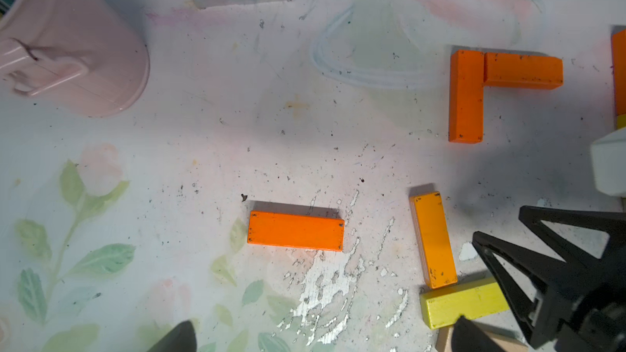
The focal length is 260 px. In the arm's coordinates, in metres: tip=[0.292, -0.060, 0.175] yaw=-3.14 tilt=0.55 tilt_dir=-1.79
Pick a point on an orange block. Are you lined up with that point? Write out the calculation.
Orange block: pixel (281, 230)
Going straight down, the gripper lands at: (301, 245)
Error right in the image ~ -0.019 m
Error up in the image ~ 0.013 m
Image right, in the arm's axes = (cos(yaw), sin(yaw)) = (cos(-3.14), sin(-3.14)) = (-1.000, -0.002)
Image up, in the arm's axes = (-sin(yaw), cos(yaw)) = (0.002, -1.000)
Move = error right * image right + error up * image up = -0.019 * (-1.000, -0.002) + 0.013 * (0.002, -1.000) = (0.019, -0.013) m
Target = tip + move = (0.292, -0.060) + (0.019, -0.013) = (0.311, -0.073) m
Distance to move = sqrt(0.019**2 + (-0.013)**2) = 0.023 m
Lined up (within 0.02 m)? 0.023 >= 0.02, so no
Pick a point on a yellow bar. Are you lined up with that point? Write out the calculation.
Yellow bar: pixel (475, 299)
Going straight down, the gripper lands at: (301, 245)
Error right in the image ~ 0.174 m
Error up in the image ~ -0.053 m
Image right, in the arm's axes = (cos(yaw), sin(yaw)) = (cos(-3.14), sin(-3.14)) = (-1.000, -0.002)
Image up, in the arm's axes = (-sin(yaw), cos(yaw)) = (0.002, -1.000)
Move = error right * image right + error up * image up = 0.174 * (-1.000, -0.002) + (-0.053) * (0.002, -1.000) = (-0.174, 0.053) m
Target = tip + move = (0.292, -0.060) + (-0.174, 0.053) = (0.118, -0.007) m
Distance to move = sqrt((-0.174)**2 + 0.053**2) = 0.182 m
Lined up (within 0.02 m)? 0.182 >= 0.02, so no
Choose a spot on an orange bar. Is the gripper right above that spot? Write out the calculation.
Orange bar: pixel (467, 60)
Going straight down, the gripper lands at: (301, 245)
Error right in the image ~ 0.170 m
Error up in the image ~ 0.175 m
Image right, in the arm's axes = (cos(yaw), sin(yaw)) = (cos(-3.14), sin(-3.14)) = (-1.000, -0.002)
Image up, in the arm's axes = (-sin(yaw), cos(yaw)) = (0.002, -1.000)
Move = error right * image right + error up * image up = 0.170 * (-1.000, -0.002) + 0.175 * (0.002, -1.000) = (-0.170, -0.175) m
Target = tip + move = (0.292, -0.060) + (-0.170, -0.175) = (0.122, -0.235) m
Distance to move = sqrt((-0.170)**2 + (-0.175)**2) = 0.244 m
Lined up (within 0.02 m)? 0.244 >= 0.02, so no
